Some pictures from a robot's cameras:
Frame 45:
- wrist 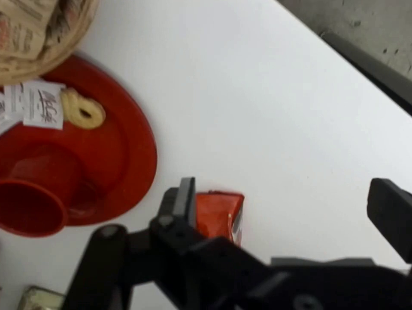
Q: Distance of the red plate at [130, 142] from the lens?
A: approximately 0.38 m
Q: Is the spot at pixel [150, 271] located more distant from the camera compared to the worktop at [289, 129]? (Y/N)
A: N
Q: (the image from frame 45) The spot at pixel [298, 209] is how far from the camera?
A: approximately 0.45 m
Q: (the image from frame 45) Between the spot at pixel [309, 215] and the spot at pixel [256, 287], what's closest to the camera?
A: the spot at pixel [256, 287]
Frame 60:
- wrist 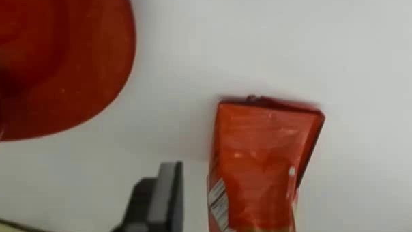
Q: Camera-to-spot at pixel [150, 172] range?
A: approximately 0.41 m
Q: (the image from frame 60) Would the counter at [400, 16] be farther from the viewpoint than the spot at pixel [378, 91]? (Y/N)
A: N
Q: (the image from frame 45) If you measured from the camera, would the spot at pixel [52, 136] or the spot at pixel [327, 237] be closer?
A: the spot at pixel [52, 136]
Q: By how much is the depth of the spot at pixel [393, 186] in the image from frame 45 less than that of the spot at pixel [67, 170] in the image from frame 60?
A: 0.27 m
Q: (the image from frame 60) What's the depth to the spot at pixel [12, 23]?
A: approximately 0.26 m
